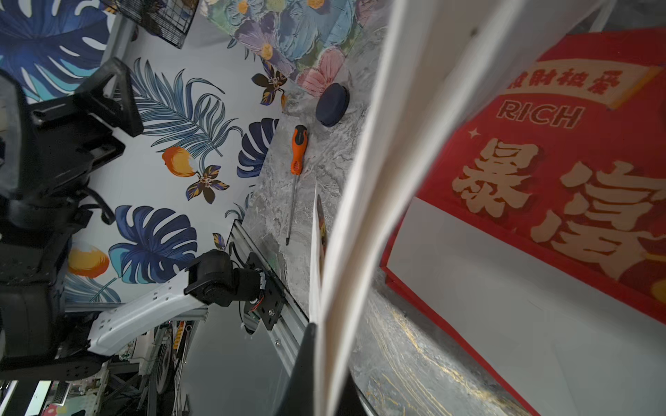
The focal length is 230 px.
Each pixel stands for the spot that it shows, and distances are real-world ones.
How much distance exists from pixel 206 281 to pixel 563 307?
46.3cm

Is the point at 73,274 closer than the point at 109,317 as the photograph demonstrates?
No

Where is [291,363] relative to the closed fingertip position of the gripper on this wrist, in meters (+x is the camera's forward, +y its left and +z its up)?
(0.298, 0.053, -0.201)

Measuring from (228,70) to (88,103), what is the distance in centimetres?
47.5

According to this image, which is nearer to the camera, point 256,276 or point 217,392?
point 256,276

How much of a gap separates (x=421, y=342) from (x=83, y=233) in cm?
77.5

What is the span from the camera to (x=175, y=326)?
0.927 meters

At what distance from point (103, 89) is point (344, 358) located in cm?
36.9

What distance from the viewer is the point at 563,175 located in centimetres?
18.9

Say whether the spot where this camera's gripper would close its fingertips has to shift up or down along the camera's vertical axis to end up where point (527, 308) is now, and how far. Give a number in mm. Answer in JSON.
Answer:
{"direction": "down", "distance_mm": 30}

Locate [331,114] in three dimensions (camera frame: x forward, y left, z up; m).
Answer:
(0.468, -0.017, 0.167)

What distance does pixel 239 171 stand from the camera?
753 millimetres

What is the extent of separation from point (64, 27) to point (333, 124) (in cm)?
58.1

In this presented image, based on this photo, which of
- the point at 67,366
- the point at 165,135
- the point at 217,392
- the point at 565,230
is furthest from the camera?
the point at 165,135

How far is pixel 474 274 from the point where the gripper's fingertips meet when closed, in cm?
19.4

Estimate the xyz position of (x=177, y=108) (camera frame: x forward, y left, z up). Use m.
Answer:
(0.621, 0.386, 0.236)

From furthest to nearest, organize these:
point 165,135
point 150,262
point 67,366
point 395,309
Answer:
point 150,262, point 165,135, point 67,366, point 395,309

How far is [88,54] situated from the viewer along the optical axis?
1.650 feet

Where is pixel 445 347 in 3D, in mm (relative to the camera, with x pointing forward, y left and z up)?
(232, -123, -134)

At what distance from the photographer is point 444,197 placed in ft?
0.862

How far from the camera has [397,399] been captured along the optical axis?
0.254 metres

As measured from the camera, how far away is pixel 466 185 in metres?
0.247

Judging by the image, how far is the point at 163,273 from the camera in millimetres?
699

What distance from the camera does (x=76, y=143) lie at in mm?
226

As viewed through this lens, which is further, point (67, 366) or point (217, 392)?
point (217, 392)

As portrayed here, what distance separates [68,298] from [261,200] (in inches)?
20.84

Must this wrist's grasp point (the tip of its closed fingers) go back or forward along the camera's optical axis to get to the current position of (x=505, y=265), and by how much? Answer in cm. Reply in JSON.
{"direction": "forward", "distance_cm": 10.8}
